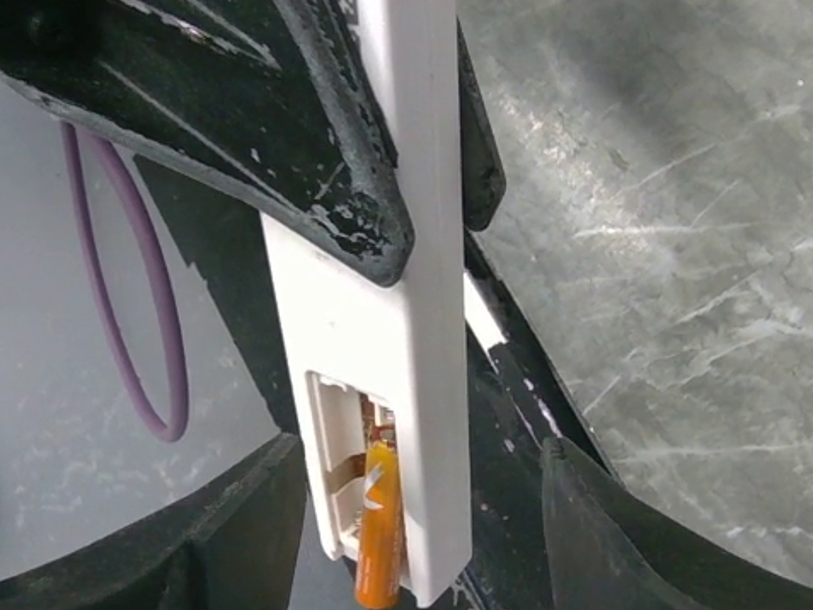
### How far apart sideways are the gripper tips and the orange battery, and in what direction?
Left: 0.9 centimetres

